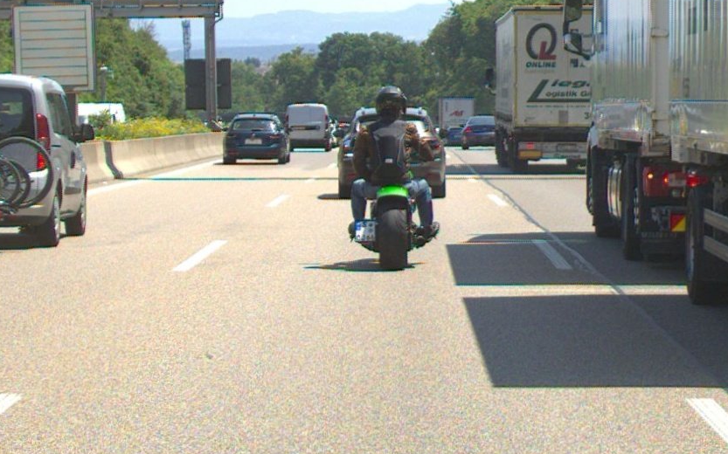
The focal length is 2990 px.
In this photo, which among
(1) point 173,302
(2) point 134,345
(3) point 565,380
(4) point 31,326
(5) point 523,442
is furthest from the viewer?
(1) point 173,302

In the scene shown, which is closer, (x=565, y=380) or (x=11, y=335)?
(x=565, y=380)

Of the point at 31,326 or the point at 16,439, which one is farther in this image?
the point at 31,326

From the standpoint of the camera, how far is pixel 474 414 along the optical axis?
46.6ft

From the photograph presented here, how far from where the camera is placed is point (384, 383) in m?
15.7

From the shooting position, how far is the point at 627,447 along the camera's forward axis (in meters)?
12.9

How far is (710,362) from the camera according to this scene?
1698cm

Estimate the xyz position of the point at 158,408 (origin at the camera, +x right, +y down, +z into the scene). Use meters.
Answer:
(-0.99, 0.87, 14.48)

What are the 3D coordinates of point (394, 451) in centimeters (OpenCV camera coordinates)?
(13, 94, 1268)

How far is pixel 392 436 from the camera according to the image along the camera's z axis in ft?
43.6

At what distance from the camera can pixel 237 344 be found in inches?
717

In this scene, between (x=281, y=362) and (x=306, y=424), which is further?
(x=281, y=362)

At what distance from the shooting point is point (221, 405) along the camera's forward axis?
14524 mm

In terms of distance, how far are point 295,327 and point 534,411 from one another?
5263 millimetres

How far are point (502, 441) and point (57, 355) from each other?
4825mm

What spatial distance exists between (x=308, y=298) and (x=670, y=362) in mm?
5863

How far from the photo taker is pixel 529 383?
1576 centimetres

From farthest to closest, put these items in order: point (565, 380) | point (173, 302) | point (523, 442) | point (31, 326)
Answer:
1. point (173, 302)
2. point (31, 326)
3. point (565, 380)
4. point (523, 442)

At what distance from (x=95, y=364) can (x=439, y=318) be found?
4.19 metres

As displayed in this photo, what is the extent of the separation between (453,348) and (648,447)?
16.8ft

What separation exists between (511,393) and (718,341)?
357 centimetres

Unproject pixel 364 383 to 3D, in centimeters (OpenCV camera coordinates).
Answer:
(0, 81, 1571)

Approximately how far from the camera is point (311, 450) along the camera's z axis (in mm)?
12827
